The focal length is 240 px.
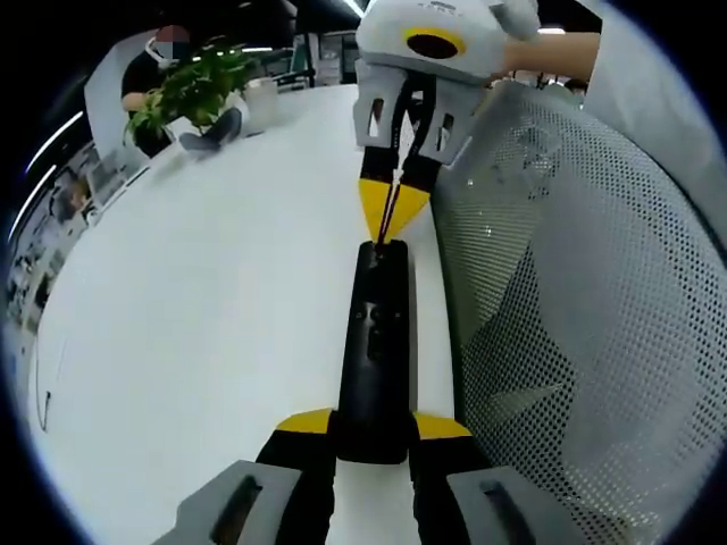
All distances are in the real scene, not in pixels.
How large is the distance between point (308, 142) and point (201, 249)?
10.95 inches

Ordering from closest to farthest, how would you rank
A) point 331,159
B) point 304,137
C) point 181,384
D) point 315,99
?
point 181,384
point 331,159
point 304,137
point 315,99

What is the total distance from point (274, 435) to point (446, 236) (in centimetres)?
20.7

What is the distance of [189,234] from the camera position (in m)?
0.224

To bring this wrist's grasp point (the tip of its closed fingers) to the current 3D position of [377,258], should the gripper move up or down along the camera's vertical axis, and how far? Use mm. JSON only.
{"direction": "up", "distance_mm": 75}

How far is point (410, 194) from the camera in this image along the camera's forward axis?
0.489 ft

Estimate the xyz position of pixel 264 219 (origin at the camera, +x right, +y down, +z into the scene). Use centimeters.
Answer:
(-12.0, -7.8, 22.9)

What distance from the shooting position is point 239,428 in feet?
0.385

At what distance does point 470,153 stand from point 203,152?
0.584 m

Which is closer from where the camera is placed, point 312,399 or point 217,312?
point 312,399

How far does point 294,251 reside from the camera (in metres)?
0.201

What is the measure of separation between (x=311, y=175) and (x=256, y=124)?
35.3 cm

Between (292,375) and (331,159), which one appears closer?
(292,375)

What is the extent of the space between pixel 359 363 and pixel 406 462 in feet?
0.216

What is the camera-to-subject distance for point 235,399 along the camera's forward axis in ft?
0.421

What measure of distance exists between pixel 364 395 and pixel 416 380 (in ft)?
0.116

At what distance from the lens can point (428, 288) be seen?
17.8 cm

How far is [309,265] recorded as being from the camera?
19.2cm

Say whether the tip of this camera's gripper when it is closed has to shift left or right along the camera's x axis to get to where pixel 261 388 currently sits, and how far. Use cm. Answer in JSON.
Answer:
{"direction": "left", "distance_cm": 7.2}

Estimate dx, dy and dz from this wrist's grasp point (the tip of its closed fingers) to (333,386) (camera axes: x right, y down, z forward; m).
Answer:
(-0.024, 0.008, 0.014)

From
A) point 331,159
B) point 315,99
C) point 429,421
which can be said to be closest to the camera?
point 429,421

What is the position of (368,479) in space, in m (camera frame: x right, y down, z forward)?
(-0.004, 0.106, 0.105)

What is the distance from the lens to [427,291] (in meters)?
0.176

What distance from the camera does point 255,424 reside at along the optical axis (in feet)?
0.396

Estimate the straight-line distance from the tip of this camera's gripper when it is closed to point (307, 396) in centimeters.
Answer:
4.3

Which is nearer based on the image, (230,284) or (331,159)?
(230,284)

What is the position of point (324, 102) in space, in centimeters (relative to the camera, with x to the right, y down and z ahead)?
(-17.4, -63.7, 60.7)
